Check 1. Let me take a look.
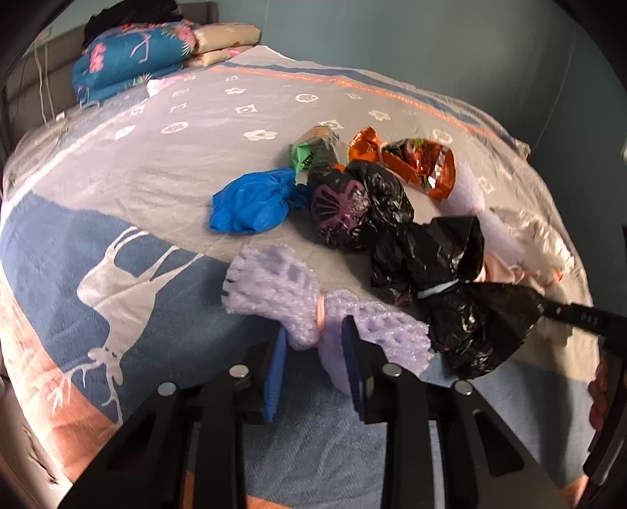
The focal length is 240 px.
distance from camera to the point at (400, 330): 11.9 cm
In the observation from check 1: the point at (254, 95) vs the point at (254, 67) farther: The point at (254, 67)
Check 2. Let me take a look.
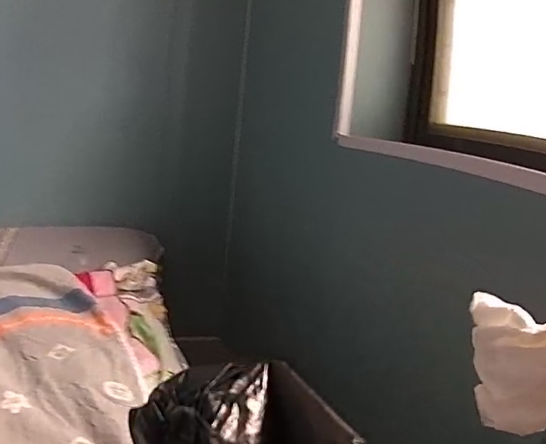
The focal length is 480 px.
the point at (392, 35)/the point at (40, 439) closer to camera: The point at (40, 439)
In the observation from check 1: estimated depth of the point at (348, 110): 39.2 cm
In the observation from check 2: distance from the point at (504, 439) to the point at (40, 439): 59.2 cm
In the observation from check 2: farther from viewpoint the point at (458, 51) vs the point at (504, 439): The point at (458, 51)
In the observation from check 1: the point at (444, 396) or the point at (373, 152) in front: The point at (444, 396)
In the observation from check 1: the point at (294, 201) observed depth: 19.9 cm
